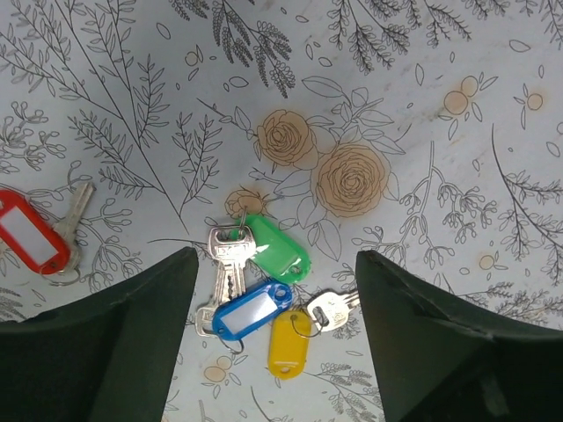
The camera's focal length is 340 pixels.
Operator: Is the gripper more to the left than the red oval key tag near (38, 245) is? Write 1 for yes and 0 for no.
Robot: 0
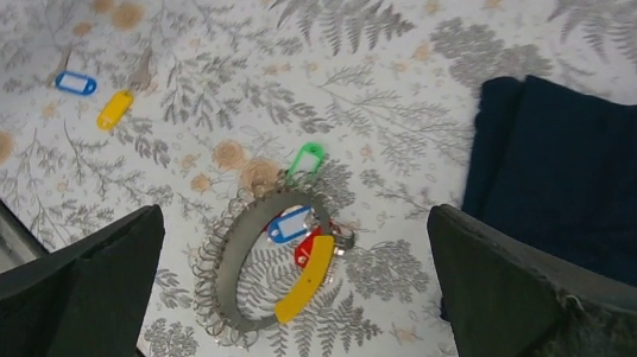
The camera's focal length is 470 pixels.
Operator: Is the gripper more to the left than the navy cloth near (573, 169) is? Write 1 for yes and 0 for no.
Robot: 1
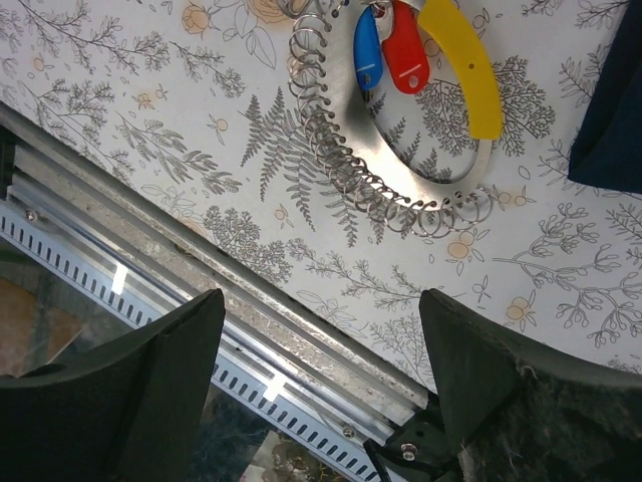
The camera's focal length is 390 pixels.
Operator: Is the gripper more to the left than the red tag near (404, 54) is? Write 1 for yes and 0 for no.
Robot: 1
